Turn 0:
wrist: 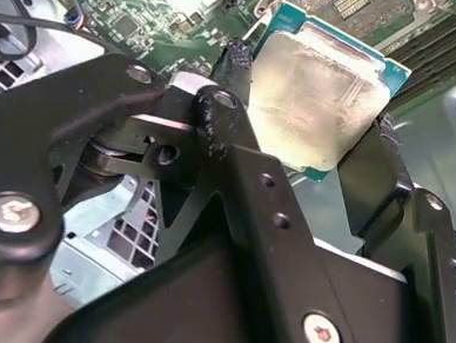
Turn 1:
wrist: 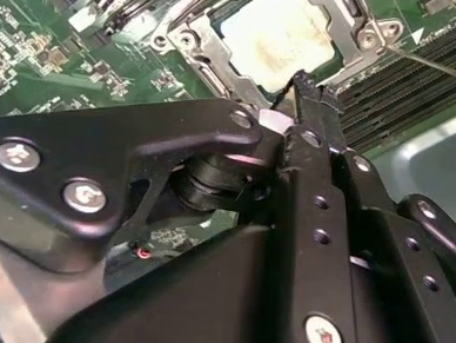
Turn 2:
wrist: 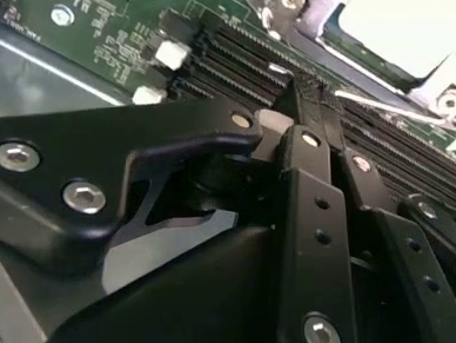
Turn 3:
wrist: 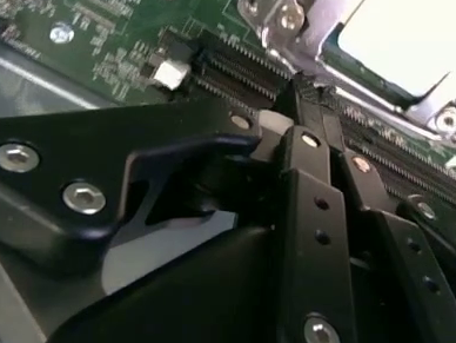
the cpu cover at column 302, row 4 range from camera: 14.5cm
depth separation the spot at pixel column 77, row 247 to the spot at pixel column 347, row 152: 5.6cm
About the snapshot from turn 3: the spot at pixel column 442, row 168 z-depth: 18.3cm
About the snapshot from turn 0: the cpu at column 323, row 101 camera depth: 14.0cm
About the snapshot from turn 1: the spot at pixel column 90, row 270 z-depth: 7.4cm
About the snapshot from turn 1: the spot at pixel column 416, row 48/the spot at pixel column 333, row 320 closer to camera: the spot at pixel column 333, row 320
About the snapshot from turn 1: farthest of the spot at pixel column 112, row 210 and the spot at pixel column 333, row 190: the spot at pixel column 333, row 190
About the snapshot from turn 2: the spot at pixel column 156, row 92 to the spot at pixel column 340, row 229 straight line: 10.0cm
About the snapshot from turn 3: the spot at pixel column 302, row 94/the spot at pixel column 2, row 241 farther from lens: the spot at pixel column 302, row 94
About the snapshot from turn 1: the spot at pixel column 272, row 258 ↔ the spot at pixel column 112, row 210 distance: 2.7cm
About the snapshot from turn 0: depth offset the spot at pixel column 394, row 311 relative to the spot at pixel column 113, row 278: -24.6cm
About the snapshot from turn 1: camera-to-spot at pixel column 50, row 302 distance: 6.8cm
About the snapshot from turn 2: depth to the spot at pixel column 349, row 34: 15.2cm
